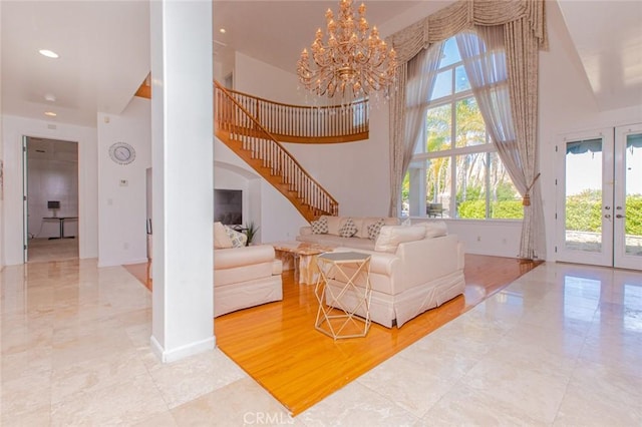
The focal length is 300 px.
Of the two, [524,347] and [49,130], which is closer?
[524,347]

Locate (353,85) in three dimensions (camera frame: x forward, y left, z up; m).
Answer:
(4.78, -0.53, 2.06)

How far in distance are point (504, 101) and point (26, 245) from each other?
10.2m

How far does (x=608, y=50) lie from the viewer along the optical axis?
320 cm

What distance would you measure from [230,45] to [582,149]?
910cm

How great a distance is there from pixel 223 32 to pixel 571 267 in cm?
975

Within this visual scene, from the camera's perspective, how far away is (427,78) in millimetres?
7289

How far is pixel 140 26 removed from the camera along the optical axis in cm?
286

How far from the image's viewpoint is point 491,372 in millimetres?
1973

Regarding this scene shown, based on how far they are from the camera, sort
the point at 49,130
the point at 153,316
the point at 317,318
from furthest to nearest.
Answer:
the point at 49,130 > the point at 317,318 > the point at 153,316

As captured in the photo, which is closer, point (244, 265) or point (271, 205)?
point (244, 265)

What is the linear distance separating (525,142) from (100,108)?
8.07m

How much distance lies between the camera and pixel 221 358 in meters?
2.16

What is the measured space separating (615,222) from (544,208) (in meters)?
1.03

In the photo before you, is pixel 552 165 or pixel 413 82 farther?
pixel 413 82

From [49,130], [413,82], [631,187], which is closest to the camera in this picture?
[631,187]

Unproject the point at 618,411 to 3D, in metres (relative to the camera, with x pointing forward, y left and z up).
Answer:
(1.60, -1.61, -1.07)

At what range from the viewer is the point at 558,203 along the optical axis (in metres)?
5.71

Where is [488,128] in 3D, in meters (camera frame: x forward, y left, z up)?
(6.32, -3.57, 1.81)

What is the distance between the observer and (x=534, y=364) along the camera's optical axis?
2076 mm

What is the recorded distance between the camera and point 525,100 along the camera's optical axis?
5.78 m

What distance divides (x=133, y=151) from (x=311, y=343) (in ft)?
19.3

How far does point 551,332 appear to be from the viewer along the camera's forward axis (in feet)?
8.55
